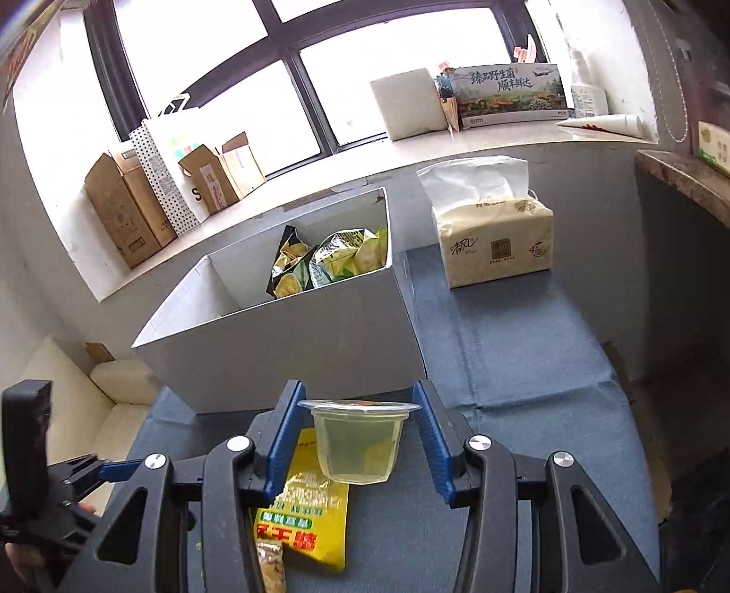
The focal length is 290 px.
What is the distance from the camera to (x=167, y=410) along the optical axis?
1.045 feet

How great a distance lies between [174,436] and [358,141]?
3.046ft

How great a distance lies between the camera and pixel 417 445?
197mm

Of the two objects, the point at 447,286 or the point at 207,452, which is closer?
the point at 207,452

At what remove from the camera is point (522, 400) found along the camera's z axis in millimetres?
192

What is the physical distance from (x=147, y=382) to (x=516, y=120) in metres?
1.253

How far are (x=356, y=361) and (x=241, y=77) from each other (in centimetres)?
103.8

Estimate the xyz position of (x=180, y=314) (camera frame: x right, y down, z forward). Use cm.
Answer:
(-24.0, 2.1, 32.3)

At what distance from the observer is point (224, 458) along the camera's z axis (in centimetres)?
6.1

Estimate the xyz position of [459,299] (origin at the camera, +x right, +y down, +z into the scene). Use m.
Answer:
(0.106, 0.002, 0.315)

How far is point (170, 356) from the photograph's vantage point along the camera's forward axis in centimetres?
23.3

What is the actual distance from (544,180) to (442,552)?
46.1 centimetres

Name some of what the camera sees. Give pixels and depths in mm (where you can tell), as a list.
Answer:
- tissue pack (494,242): 288 mm
- blue table cloth (528,365): 216 mm
- white block (409,105): 614 mm
- clear jelly cup (359,441)
- white box (313,335): 207 mm

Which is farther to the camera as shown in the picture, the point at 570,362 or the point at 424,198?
the point at 424,198

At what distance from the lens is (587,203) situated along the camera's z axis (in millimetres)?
352

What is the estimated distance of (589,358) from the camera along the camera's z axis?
0.632 feet

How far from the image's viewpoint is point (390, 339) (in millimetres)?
206

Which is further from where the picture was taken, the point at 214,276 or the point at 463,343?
the point at 214,276
